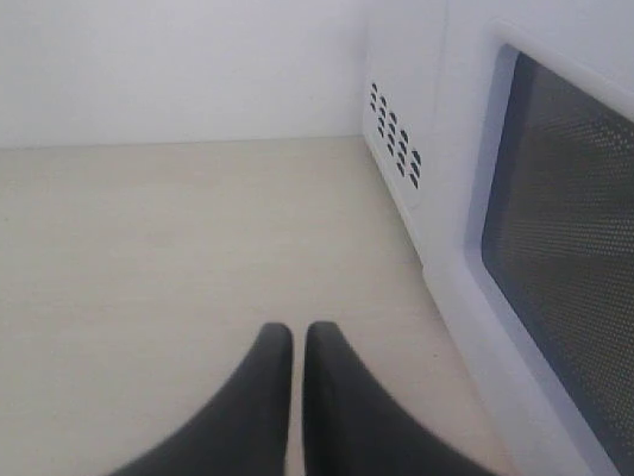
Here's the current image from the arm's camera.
The camera sees the spot at (x=318, y=127) at a depth of 27 in.
The range from the camera to the spot at (x=271, y=201) is 22 in.
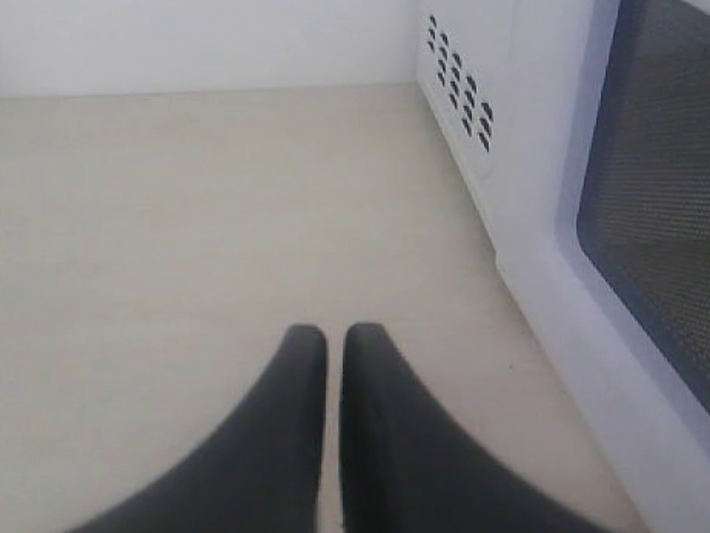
The camera sees the spot at (x=580, y=393) at a depth of 14 in.
The range from the camera to the spot at (x=175, y=172) is 22 in.
